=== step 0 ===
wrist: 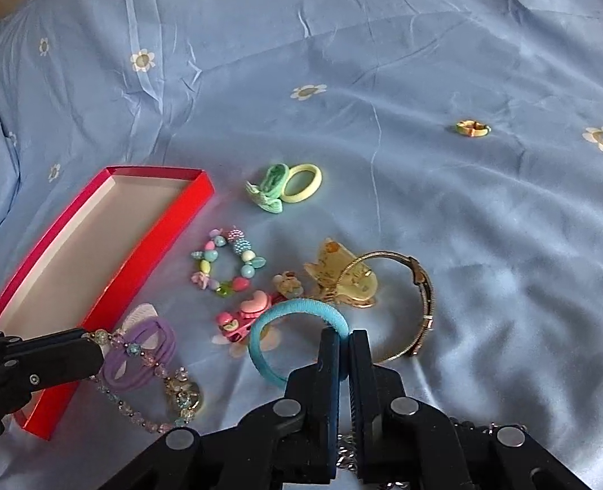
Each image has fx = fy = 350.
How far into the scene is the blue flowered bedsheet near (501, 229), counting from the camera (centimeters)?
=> Roughly 18.6 cm
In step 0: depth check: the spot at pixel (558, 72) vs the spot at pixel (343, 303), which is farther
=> The spot at pixel (558, 72)
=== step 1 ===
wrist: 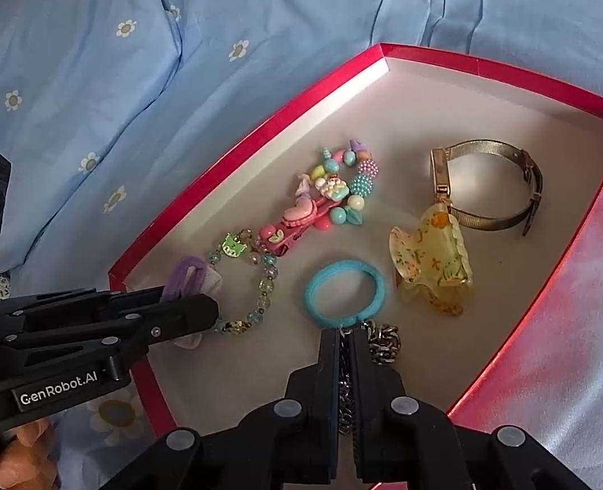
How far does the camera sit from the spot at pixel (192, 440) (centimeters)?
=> Roughly 6.7 cm
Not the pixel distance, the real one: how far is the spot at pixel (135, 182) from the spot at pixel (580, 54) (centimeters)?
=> Roughly 47.7 cm
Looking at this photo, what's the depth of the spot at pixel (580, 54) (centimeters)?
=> Roughly 17.4 cm
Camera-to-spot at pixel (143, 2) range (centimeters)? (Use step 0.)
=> Roughly 46.3 cm
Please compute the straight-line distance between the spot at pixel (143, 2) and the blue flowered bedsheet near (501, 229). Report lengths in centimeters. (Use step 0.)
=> Roughly 65.6 cm
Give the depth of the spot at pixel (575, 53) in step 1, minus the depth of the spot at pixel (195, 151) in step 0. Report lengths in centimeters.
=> -22.1 cm
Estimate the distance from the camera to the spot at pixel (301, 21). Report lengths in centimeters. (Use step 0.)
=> Roughly 43.6 cm
